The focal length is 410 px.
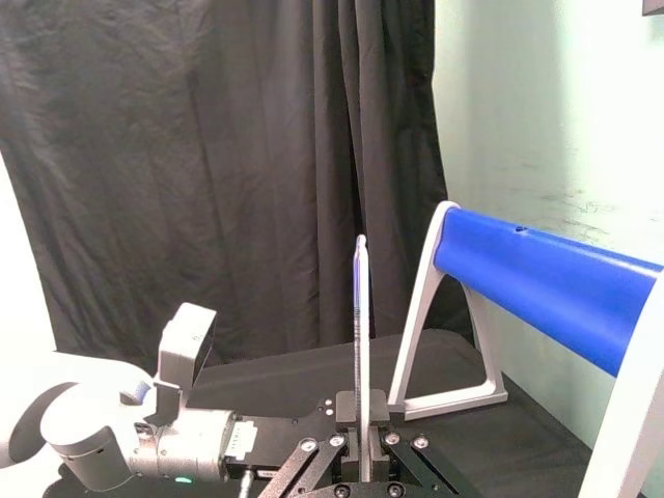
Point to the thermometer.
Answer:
(360, 312)

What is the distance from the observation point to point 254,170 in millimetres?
1157

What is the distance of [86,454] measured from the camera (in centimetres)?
31.9

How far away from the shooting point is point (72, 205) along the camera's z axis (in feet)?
4.217

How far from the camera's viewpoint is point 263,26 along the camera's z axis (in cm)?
106.0

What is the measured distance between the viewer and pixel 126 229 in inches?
50.30

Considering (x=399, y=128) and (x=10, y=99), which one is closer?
(x=399, y=128)

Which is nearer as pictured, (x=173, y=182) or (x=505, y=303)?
(x=505, y=303)

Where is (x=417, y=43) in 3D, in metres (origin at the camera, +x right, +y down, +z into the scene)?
(0.181, -0.474, 0.904)

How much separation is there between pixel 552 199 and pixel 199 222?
3.085ft

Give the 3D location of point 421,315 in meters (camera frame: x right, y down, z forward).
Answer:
(0.102, 0.072, 0.486)

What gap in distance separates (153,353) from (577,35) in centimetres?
143.3

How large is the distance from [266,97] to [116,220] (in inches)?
24.29

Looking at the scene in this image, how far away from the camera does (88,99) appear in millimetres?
1192

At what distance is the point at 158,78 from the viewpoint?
113.6 centimetres

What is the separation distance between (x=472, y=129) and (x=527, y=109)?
23.3 cm

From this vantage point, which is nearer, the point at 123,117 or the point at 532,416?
the point at 532,416

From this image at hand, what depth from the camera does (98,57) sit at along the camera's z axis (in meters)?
1.154
